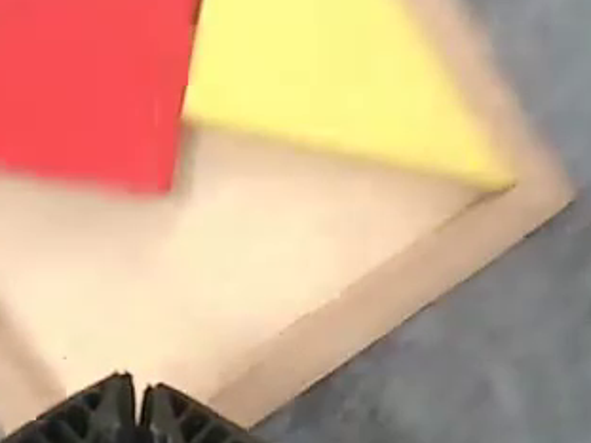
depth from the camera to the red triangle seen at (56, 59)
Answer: 15.8 centimeters
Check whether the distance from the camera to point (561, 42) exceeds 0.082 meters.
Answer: yes
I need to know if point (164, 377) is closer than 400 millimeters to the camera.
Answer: yes
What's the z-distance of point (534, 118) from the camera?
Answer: 19.5 centimeters
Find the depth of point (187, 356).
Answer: 17.2 centimeters
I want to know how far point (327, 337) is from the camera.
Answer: 17.7 centimeters
